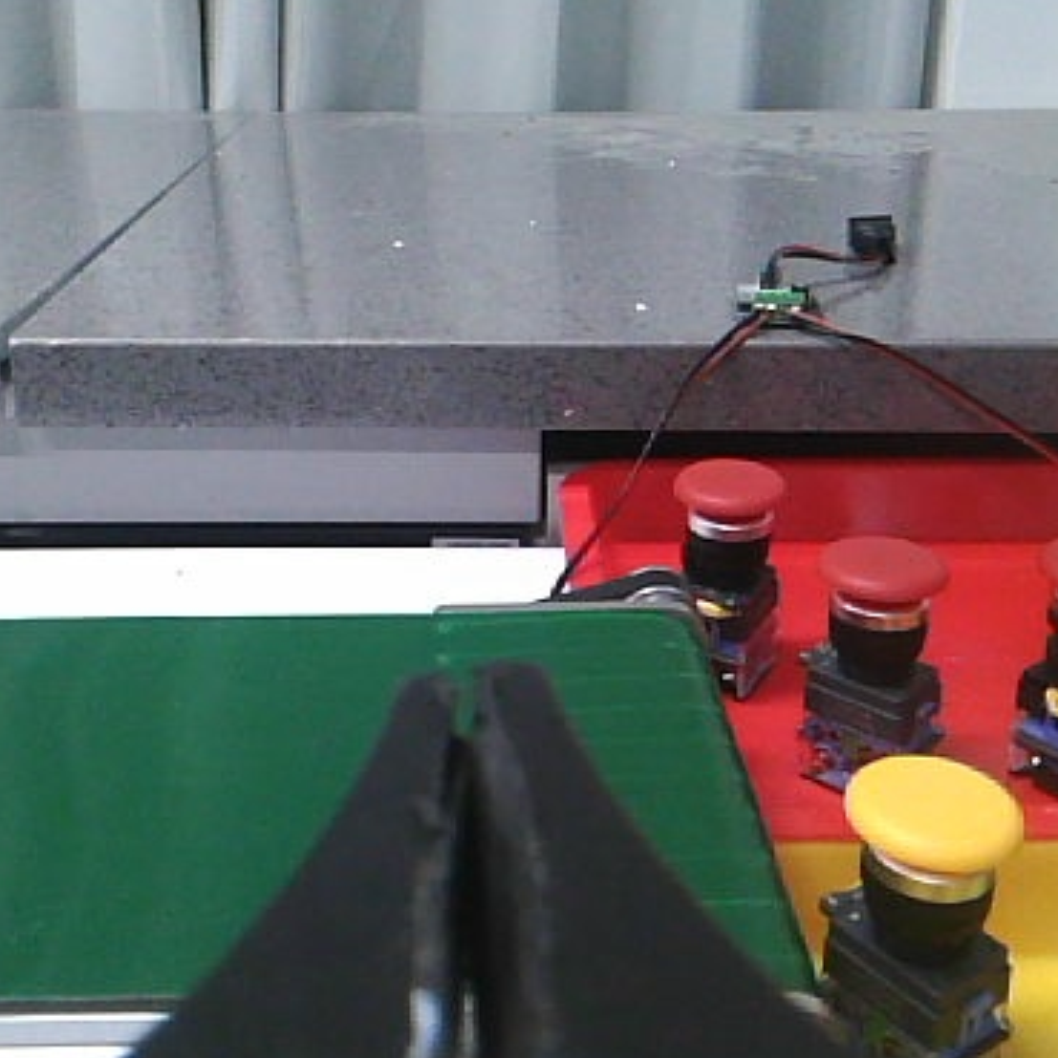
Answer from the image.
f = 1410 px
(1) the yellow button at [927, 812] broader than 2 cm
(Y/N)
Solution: Y
